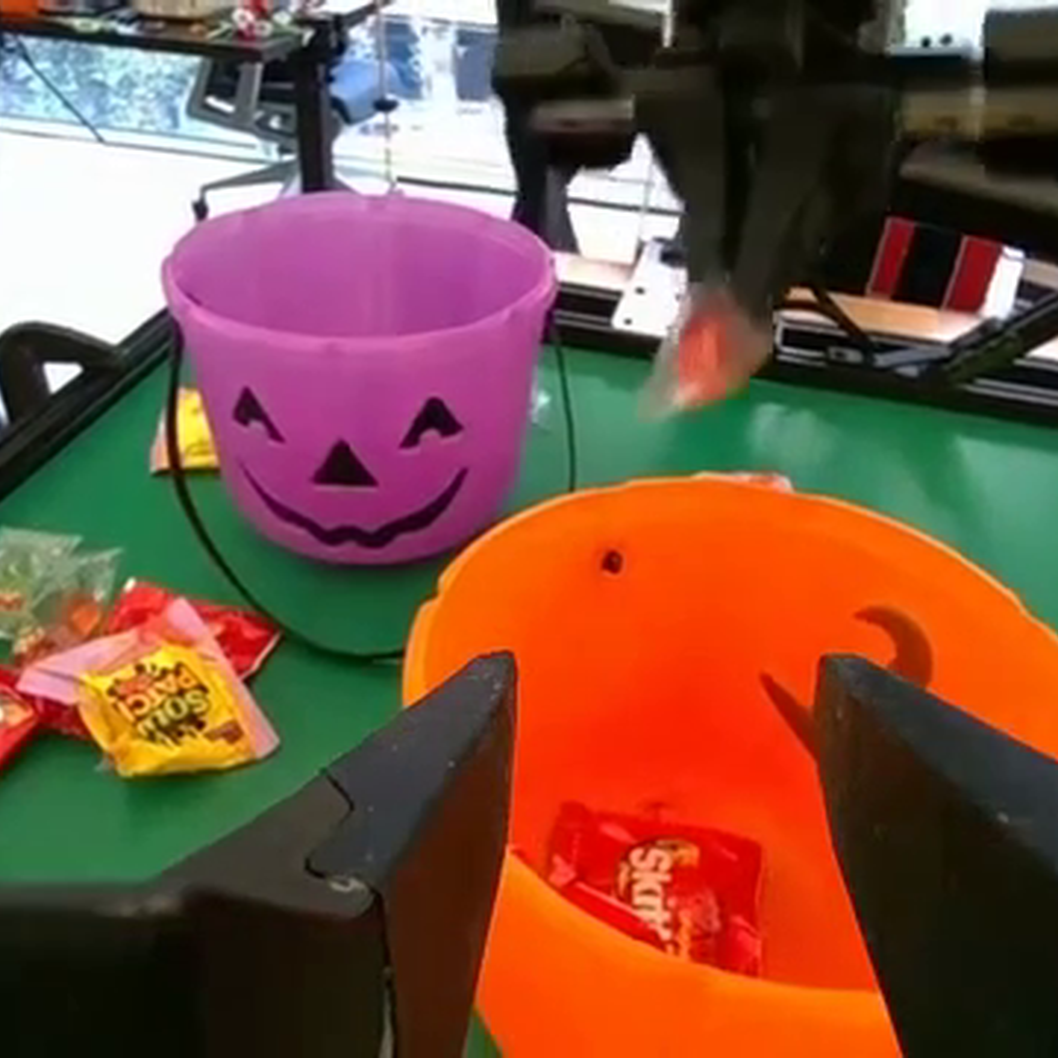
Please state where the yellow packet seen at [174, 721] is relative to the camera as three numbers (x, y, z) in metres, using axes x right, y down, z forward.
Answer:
-0.140, 0.070, 0.359
